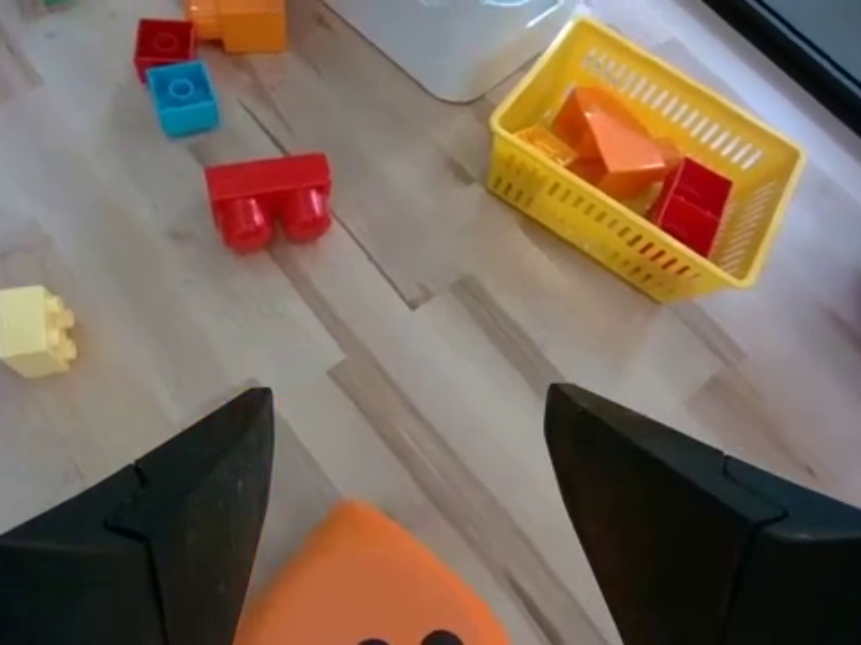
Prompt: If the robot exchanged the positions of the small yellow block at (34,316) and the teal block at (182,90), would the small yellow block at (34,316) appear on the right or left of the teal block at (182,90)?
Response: right

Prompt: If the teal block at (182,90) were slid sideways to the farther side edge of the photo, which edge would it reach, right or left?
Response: right

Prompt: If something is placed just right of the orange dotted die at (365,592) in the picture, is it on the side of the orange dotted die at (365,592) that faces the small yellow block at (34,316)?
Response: no

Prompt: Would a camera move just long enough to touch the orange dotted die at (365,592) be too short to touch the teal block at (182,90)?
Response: yes

